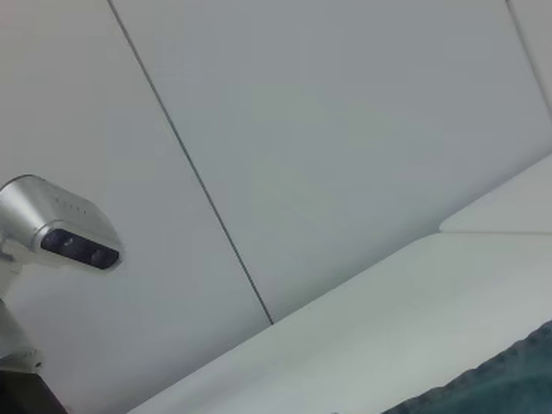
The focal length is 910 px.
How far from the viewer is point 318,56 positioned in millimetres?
925

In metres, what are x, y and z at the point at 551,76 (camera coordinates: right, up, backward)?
(0.303, 0.144, -1.026)

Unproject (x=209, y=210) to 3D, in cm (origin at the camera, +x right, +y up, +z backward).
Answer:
(-6.6, -0.3, -90.0)

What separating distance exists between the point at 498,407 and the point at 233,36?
48.6cm

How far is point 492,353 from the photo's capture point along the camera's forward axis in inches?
24.35

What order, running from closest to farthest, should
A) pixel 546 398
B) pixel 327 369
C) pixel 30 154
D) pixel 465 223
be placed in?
1. pixel 546 398
2. pixel 327 369
3. pixel 30 154
4. pixel 465 223

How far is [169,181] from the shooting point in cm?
88.2

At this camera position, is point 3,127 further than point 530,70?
No

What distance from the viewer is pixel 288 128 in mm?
921

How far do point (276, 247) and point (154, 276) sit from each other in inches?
5.09

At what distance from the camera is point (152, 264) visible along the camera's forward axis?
0.88 meters

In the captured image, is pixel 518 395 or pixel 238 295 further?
pixel 238 295

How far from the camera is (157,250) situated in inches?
34.81

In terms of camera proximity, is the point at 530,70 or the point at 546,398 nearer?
the point at 546,398

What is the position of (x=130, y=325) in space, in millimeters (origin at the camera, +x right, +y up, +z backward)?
(-142, -116, -881)

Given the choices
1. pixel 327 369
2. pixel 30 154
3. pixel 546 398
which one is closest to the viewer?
pixel 546 398

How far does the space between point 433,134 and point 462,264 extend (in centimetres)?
20.5

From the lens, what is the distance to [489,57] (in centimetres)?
99.6

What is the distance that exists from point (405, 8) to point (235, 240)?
0.972 feet

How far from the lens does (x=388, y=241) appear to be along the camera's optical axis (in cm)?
97.3

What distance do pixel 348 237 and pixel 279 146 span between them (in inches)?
4.84

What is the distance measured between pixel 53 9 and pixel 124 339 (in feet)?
1.03

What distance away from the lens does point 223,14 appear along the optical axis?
0.89 meters
